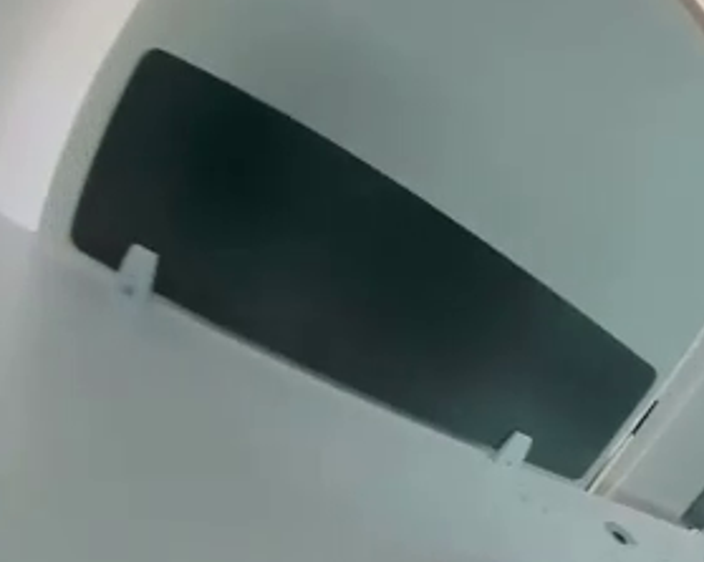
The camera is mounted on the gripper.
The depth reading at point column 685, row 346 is 631 millimetres.
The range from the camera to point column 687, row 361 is 740 millimetres.
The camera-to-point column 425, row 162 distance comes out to 613 millimetres.
